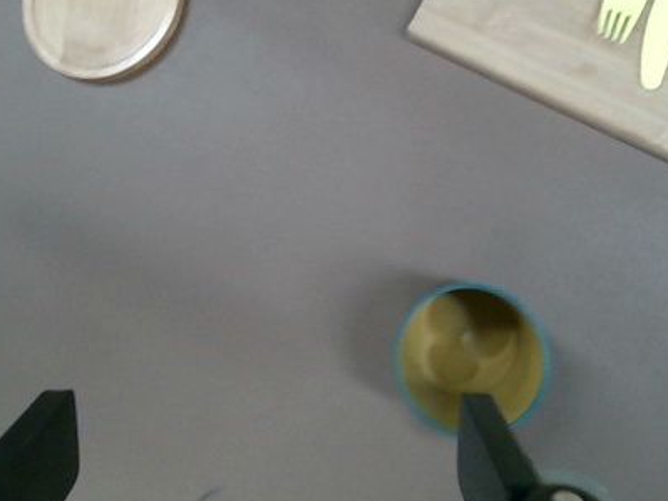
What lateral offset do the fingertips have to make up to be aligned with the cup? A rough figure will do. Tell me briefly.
Just about 5 inches to the right.
